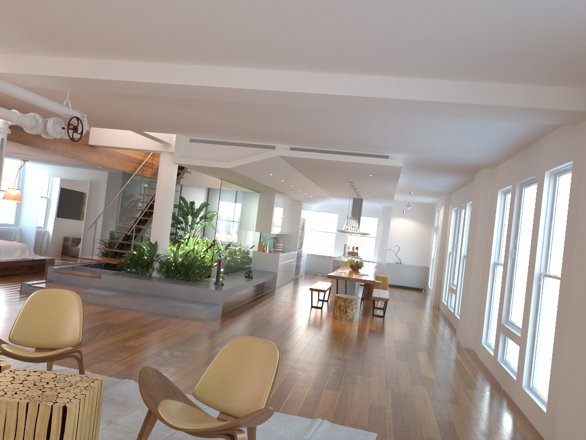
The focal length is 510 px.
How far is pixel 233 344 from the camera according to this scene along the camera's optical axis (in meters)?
3.46

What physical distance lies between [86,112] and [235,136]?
2.01 m

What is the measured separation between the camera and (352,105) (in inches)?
175

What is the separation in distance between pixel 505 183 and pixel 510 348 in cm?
216

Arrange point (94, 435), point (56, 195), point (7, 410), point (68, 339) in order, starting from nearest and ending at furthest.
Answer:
1. point (7, 410)
2. point (94, 435)
3. point (68, 339)
4. point (56, 195)

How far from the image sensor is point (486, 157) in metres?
6.71

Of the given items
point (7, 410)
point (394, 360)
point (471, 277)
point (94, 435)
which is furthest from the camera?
point (471, 277)

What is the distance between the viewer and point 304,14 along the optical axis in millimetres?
3077

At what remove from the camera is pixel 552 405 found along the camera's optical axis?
4110mm

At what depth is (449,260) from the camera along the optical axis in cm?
1163

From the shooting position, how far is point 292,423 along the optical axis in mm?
3928

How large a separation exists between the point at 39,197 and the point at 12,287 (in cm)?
512

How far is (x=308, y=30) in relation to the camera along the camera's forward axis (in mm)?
3320

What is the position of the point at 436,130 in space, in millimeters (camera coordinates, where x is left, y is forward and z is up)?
(-1534, 5409, 955)

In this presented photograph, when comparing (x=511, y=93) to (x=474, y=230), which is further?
(x=474, y=230)

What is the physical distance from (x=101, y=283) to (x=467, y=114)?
256 inches

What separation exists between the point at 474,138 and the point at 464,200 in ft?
15.2

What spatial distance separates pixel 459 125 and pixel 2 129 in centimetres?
451

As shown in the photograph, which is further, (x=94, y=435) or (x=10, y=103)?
(x=10, y=103)

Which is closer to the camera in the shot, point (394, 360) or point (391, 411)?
point (391, 411)

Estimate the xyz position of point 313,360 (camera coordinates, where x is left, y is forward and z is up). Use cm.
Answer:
(-24, 588, -163)

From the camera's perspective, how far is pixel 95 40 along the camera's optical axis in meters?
4.01

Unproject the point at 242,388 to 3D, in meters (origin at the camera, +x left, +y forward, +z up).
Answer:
(0.33, 3.27, -1.09)
